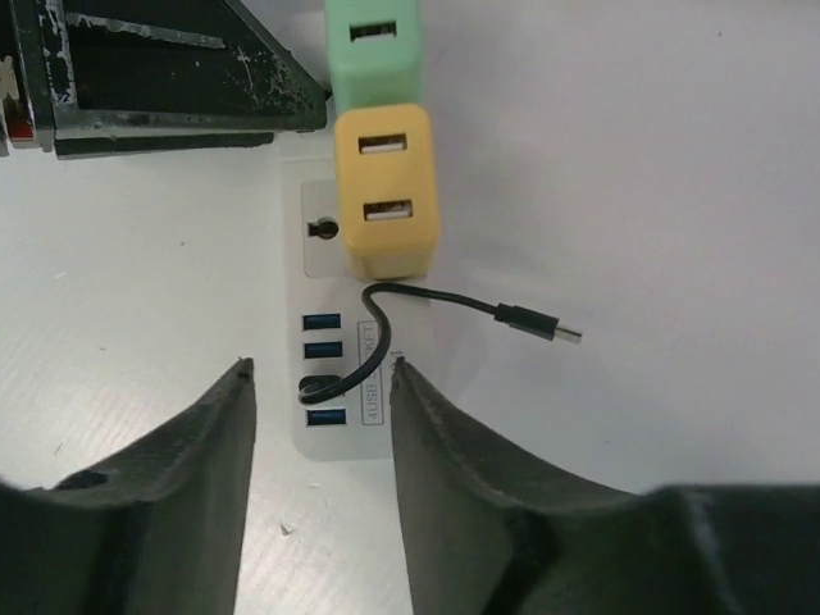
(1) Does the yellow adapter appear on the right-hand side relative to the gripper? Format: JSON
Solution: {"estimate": true}
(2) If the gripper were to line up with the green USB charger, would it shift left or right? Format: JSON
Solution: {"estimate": "right"}
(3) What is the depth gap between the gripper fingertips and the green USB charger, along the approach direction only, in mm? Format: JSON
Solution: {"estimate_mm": 70}
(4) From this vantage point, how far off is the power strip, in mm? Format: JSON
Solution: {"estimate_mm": 178}
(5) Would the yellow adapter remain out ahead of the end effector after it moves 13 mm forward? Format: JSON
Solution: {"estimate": true}
